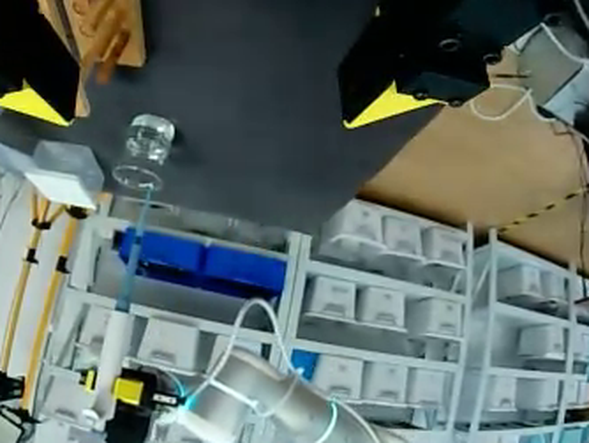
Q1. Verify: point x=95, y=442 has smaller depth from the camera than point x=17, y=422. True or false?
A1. False.

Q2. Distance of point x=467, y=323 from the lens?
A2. It's 2.13 meters away.

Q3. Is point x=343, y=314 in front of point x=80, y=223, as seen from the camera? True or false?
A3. False.

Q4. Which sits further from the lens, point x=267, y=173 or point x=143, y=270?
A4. I'd go with point x=143, y=270.

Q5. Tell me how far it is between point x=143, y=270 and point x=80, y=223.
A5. 0.53 meters or so.

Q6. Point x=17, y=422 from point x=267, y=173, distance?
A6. My estimate is 1.67 meters.

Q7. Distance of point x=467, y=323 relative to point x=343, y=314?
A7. Around 0.88 meters, point to point.

